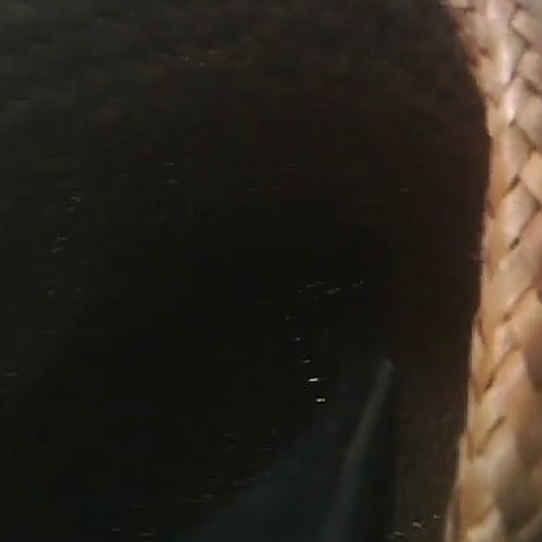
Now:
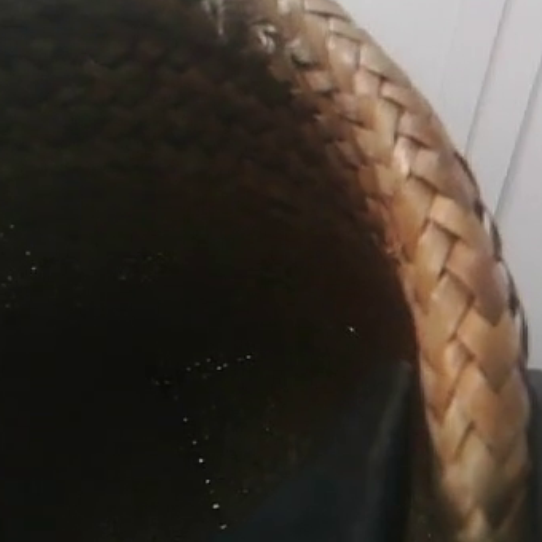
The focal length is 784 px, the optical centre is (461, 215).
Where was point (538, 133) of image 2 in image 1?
out of view
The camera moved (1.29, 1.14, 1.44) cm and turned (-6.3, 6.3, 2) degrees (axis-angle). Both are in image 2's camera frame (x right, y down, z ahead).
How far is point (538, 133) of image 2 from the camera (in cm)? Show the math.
In image 1: out of view, so can't triangulate
Depth ≈ 107.6 cm
